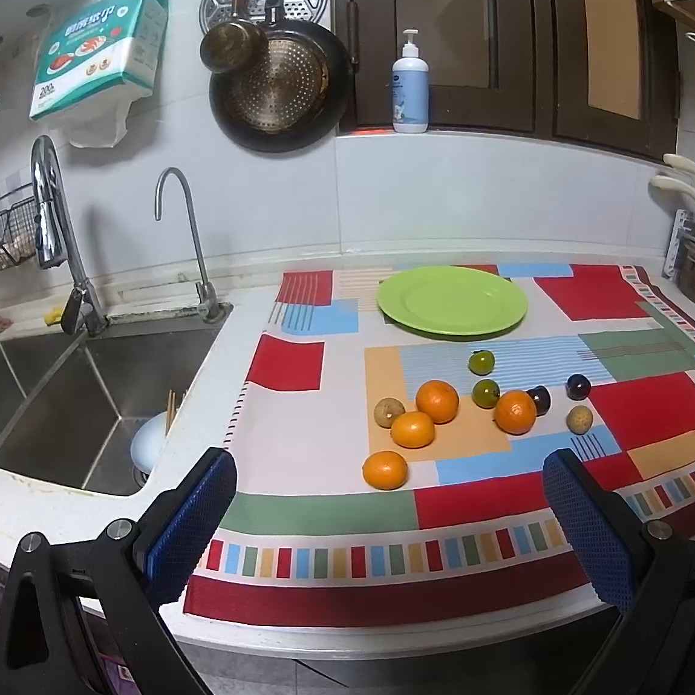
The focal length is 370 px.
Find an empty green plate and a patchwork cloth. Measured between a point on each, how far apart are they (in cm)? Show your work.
Empty green plate: at (453, 301), depth ≈ 55.0 cm
Patchwork cloth: at (297, 437), depth ≈ 33.3 cm
Difference across the image ≈ 23.6 cm
Depth difference = 55.0 − 33.3 = 21.7 cm
Total distance = √(difference across the image² + depth difference²) = √(23.6² + 21.7²) = 32.1 cm
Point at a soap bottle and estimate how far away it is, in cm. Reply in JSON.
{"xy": [411, 86], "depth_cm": 48.6}
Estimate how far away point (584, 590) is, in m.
0.193
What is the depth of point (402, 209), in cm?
60.0
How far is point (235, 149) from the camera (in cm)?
51.1
